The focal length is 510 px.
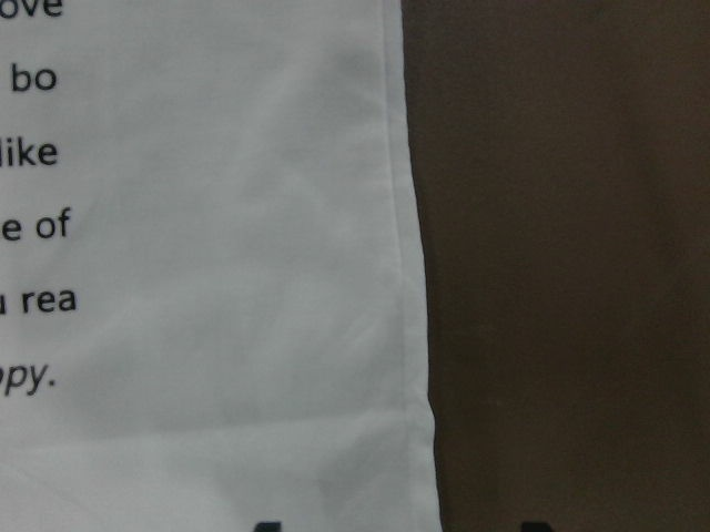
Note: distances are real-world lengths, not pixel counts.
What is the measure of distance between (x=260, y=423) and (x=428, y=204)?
0.084 meters

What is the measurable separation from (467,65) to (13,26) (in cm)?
13.7

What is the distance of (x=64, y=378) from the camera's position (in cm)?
15.3

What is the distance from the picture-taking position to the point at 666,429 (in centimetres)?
15.9

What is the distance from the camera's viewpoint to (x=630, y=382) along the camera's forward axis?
15.9cm

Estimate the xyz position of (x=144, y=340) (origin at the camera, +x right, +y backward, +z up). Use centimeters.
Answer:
(-6.3, -15.4, -2.3)

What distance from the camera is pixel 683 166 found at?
0.522ft

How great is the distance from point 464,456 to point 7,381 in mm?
140

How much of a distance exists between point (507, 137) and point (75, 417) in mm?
155

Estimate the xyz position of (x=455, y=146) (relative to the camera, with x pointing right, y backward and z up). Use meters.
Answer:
(0.030, -0.157, 0.036)

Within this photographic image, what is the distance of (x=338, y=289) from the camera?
0.154m

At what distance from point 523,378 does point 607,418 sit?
29 millimetres

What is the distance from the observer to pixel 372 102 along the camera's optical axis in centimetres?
15.5

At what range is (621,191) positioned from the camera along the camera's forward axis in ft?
0.520

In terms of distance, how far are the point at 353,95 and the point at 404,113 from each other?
1.6 cm

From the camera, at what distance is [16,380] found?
0.502ft

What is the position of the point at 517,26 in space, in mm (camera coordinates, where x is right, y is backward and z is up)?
(49, -157, 73)

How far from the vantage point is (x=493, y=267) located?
0.158 metres
